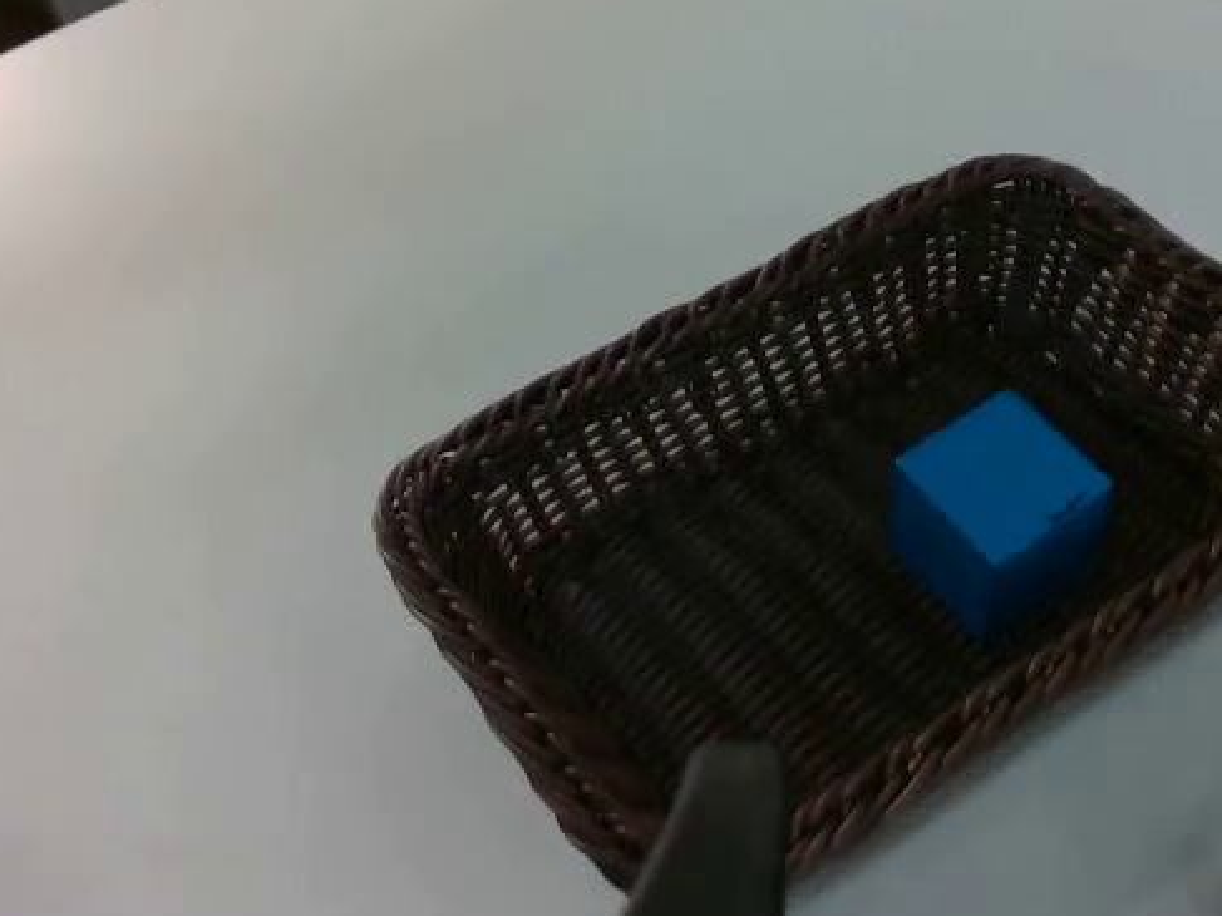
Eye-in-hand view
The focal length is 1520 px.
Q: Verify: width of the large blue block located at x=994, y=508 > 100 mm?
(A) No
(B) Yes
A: A
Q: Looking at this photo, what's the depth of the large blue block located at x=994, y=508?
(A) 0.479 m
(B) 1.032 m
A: A
